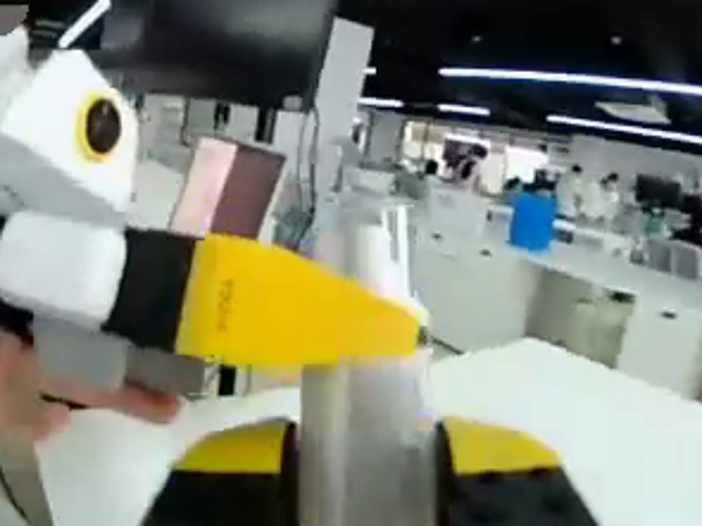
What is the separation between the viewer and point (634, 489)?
1.987 feet

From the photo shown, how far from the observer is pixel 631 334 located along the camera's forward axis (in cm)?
218.0

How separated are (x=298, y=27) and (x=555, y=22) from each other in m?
4.116

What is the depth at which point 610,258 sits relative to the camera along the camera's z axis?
327.7 centimetres

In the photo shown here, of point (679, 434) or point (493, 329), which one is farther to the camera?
point (493, 329)

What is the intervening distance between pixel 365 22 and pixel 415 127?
1399mm

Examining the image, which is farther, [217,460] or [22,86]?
[22,86]

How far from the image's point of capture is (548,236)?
9.728 feet

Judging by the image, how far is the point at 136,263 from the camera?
10.3cm

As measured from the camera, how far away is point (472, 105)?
5593 millimetres

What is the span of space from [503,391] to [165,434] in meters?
0.627

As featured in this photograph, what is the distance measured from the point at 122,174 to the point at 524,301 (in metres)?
3.020

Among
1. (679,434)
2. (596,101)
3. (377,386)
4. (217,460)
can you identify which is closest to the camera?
(217,460)

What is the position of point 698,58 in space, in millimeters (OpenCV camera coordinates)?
(3094, -1723, 3366)

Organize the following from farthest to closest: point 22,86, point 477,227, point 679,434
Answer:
point 477,227, point 679,434, point 22,86

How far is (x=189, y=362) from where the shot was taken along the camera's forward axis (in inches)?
5.89

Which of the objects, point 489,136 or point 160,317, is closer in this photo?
point 160,317

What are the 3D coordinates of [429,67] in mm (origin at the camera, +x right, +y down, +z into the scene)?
(921, -2286, 5509)

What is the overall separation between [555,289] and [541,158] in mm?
2954

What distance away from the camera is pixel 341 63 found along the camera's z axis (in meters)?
5.002

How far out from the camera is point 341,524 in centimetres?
9.3

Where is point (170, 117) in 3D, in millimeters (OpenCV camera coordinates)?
(-1812, -1398, 4581)

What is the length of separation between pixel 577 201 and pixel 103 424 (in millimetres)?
5673
